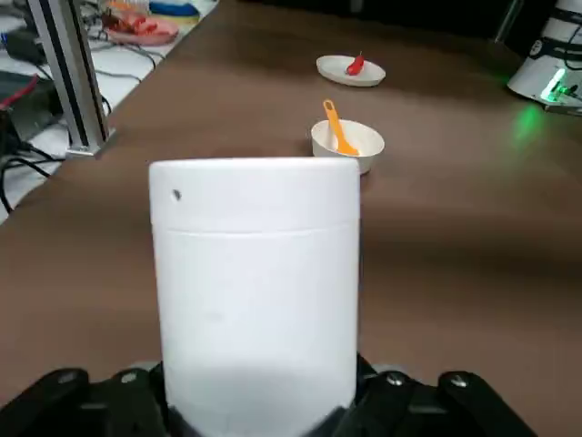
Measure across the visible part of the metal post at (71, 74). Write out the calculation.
Physical size ≈ 5.3 cm
Endpoints: (53, 80), (94, 69)
Size in the image = √((94 − 53)² + (80 − 69)²) = 42 px
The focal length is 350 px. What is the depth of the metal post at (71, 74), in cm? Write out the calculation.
Distance from the camera = focal length × physical size / size in the image = 350 × 5.3 / 42 = 44.2 cm
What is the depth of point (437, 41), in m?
1.343
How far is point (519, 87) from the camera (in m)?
0.971
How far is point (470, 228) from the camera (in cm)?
50.3
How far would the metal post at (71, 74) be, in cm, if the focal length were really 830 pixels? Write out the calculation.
Distance from the camera = focal length × physical size / size in the image = 830 × 5.3 / 42 = 104.7 cm
